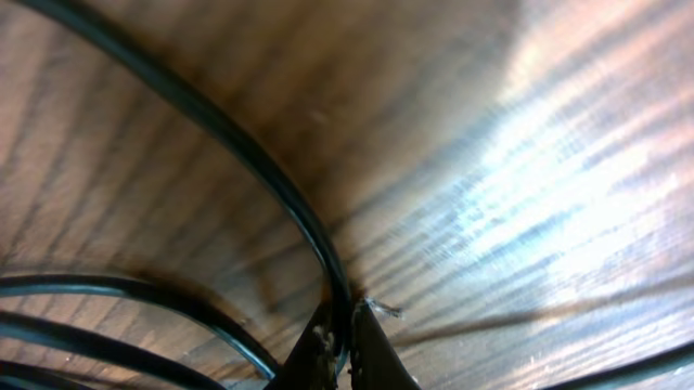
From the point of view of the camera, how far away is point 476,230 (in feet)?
0.264

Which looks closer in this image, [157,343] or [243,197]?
[243,197]

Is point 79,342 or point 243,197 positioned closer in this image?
point 243,197

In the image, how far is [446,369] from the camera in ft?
0.350

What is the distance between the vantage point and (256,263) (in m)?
0.086

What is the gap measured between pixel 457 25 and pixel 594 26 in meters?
0.023

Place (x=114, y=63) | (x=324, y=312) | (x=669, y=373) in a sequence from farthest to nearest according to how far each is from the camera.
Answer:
(x=669, y=373)
(x=324, y=312)
(x=114, y=63)

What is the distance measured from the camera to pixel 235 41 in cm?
6.1

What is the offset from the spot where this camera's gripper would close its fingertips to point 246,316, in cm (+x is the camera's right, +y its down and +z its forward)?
(-2.6, -0.1, 0.0)

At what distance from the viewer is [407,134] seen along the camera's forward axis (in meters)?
0.069

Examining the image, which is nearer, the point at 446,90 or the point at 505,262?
the point at 446,90

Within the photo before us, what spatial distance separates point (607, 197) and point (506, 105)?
1.31 inches

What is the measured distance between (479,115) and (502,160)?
1.1cm

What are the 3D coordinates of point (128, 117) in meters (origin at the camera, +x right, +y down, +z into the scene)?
(-0.042, -0.015, 0.068)

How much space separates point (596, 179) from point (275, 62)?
6.9 cm

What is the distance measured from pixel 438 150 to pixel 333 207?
1.00 inches

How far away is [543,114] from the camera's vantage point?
67mm

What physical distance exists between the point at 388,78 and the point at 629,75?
0.143 ft

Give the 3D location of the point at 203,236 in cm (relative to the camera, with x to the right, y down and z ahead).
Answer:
(-3.4, 0.9, 8.2)

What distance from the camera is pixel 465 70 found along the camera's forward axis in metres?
0.063

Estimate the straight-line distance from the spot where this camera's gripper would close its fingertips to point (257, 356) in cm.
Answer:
2.9

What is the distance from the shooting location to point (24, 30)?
0.060 metres

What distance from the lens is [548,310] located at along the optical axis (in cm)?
9.3

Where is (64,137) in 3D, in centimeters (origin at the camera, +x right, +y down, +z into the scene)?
(-5.7, -1.2, 7.0)

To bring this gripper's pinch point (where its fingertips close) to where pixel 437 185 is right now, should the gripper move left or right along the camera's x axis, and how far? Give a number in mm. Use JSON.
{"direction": "right", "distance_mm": 20}

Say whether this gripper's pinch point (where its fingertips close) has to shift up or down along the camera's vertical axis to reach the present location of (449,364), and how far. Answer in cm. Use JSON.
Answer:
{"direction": "down", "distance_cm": 1.7}

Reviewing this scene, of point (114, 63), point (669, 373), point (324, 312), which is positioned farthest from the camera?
point (669, 373)
